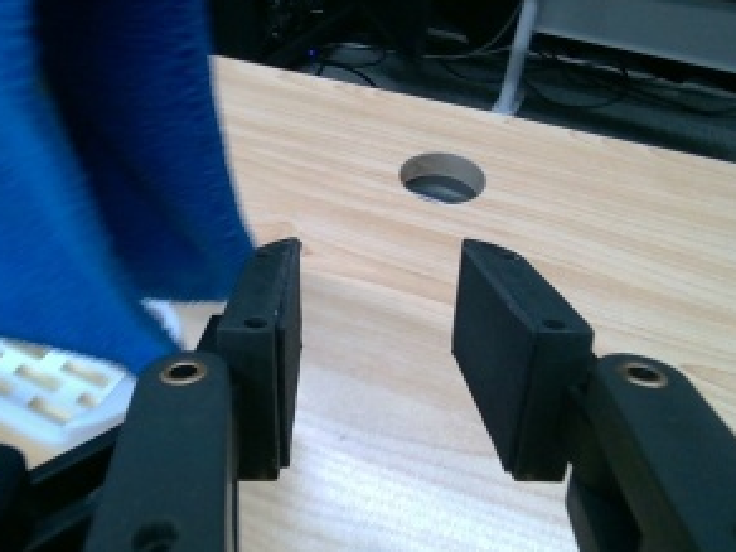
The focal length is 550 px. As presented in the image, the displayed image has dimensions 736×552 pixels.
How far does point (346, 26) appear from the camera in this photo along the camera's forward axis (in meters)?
1.892

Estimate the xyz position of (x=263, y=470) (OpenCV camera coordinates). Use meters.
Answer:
(-0.015, 0.028, 0.080)

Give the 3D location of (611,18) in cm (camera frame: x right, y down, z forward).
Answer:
(58.7, -62.3, 134.6)

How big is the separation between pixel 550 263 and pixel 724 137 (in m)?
1.645

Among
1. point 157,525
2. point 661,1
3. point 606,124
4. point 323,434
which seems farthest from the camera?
point 606,124

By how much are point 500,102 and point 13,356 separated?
5.001ft

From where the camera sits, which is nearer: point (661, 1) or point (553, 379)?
point (553, 379)

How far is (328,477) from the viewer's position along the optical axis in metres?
0.196

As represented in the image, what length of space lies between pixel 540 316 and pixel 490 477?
0.140m

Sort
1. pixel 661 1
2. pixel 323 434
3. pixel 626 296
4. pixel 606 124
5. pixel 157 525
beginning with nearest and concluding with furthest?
pixel 157 525, pixel 323 434, pixel 626 296, pixel 661 1, pixel 606 124

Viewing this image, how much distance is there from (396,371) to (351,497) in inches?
2.19

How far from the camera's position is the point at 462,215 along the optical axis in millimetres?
300

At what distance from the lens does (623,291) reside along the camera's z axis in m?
0.267

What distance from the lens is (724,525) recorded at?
0.051 meters

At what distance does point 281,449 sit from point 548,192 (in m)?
0.273

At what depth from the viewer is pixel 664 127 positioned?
1614mm

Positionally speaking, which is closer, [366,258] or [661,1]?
[366,258]

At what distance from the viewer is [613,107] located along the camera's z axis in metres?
1.676

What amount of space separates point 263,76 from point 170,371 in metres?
0.375

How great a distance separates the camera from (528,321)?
0.077m

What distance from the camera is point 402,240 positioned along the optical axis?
0.284 meters

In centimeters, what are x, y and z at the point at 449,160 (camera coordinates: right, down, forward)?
(5.0, -7.2, 34.2)

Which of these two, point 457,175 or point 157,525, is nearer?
point 157,525
